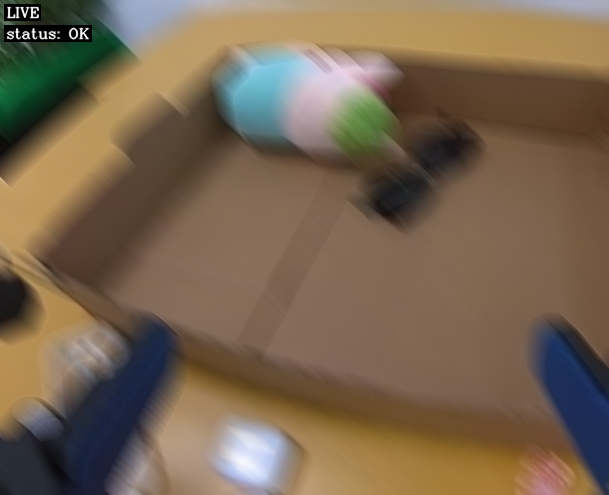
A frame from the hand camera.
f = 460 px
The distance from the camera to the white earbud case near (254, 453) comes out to 25.7 cm.
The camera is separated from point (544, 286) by 30.6 cm.
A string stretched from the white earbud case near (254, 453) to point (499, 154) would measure 35.3 cm.
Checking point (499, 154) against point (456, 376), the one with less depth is point (456, 376).
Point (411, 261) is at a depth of 35.0 cm.
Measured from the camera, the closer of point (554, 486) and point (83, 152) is point (554, 486).
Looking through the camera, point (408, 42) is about 65.5 cm away.
